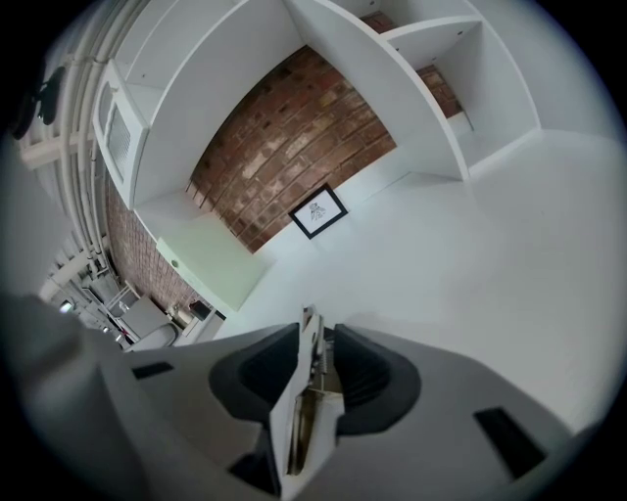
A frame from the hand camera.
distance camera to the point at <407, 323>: 105mm
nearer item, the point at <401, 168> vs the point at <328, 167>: the point at <401, 168>
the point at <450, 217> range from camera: 149mm
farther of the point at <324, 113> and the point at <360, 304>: the point at <324, 113>
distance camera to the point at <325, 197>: 423mm
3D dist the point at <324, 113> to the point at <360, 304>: 548mm
